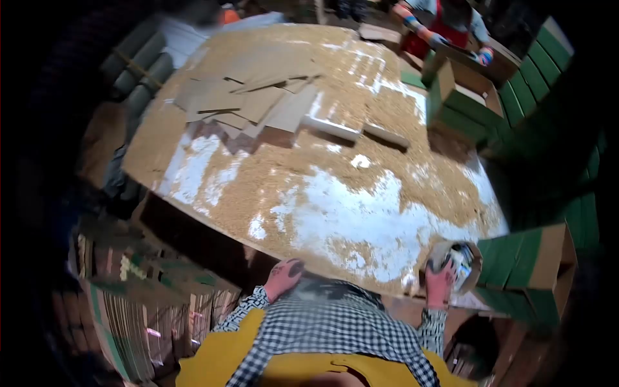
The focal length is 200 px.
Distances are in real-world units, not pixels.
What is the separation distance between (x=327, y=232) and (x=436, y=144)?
0.565 m

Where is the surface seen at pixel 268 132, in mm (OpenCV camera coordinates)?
(-169, -264, 740)

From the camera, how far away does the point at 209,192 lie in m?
0.714

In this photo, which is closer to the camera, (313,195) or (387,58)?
(313,195)

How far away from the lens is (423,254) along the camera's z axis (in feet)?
1.945

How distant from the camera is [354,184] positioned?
26.61 inches

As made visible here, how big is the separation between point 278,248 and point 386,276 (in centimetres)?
37.9

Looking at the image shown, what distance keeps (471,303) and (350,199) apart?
2.202 ft

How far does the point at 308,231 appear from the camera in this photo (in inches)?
25.49

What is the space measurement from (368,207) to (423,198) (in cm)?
21.4

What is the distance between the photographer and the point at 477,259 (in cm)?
45.6

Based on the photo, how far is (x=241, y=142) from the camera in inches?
29.57

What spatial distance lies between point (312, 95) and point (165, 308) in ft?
3.477

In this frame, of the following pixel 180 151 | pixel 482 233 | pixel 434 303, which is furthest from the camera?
pixel 180 151

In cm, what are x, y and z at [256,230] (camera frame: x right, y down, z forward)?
(-19.1, 10.9, 66.4)

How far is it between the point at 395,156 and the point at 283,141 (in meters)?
0.427

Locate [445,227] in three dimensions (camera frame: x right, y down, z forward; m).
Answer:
(0.493, 0.105, 0.602)

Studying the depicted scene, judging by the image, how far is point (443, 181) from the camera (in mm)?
641

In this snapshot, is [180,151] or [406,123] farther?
[180,151]

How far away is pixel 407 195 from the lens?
2.128ft

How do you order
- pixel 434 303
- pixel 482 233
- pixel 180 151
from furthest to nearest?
pixel 180 151
pixel 482 233
pixel 434 303

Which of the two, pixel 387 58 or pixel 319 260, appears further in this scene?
pixel 387 58

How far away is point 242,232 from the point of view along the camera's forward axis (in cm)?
65.6
